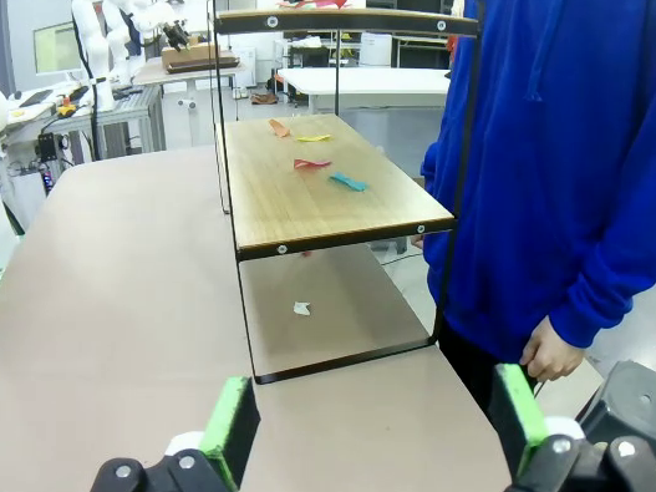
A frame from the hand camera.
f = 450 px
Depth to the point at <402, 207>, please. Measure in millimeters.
I'd say 424 mm.

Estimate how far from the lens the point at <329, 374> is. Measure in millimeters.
Roughly 455 mm.

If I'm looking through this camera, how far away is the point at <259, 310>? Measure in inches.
Somewhere near 21.5 in.

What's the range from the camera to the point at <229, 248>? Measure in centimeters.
The camera is 67.3 cm from the point at <229, 248>.

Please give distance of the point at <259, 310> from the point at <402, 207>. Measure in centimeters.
They're about 23.0 cm apart.

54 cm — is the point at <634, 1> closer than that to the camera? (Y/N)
Y

